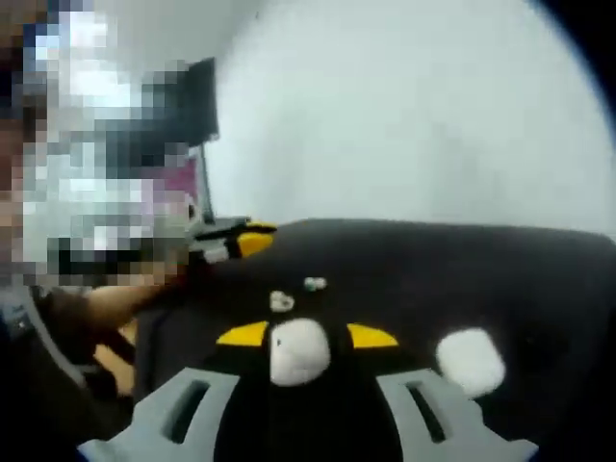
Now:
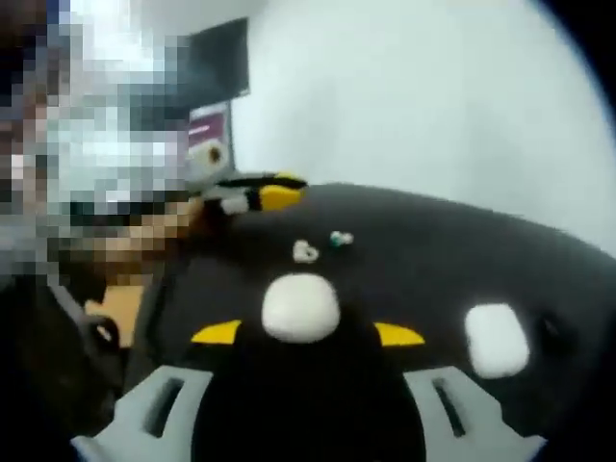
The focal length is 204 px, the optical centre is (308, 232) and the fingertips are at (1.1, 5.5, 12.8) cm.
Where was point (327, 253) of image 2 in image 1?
[302, 300]
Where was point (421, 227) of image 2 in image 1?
[391, 259]
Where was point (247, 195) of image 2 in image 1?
[227, 245]
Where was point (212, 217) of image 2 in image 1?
[194, 266]
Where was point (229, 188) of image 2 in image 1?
[208, 240]
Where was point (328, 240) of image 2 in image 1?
[303, 286]
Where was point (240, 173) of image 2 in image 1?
[215, 224]
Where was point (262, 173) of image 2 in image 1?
[235, 221]
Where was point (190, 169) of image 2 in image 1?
[168, 221]
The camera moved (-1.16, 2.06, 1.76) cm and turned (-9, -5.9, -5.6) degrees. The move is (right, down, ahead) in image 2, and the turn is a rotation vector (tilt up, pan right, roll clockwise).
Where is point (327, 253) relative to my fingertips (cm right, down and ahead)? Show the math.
Same point in image 1: (302, 300)
Lens distortion: too large to triangulate
Depth ≈ 24.4 cm
Right of the camera = (x - centre x) × depth / focal length = (327 - 308) × 24.4 / 204 = 2.3 cm
Down from the camera = (y - centre y) × depth / focal length = (253 - 232) × 24.4 / 204 = 2.5 cm
From the fingertips = (right, down, depth) - fingertips = (2.3, 2.5, 24.4) - (1.1, 5.5, 12.8) = (1.2, -3.0, 11.6) cm
Is that point where the fingertips would close? no
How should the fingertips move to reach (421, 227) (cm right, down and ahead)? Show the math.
Same point in image 1: (391, 259)
Lens distortion: too large to triangulate
Depth ≈ 29.7 cm
Right of the camera ≈ 18.4 cm
Down from the camera ≈ -0.8 cm
From the fingertips = (right, down, depth) - fingertips = (18.4, -0.8, 29.7) - (1.1, 5.5, 12.8) = (17.3, -6.3, 16.9) cm
Is that point where the fingertips would close? no
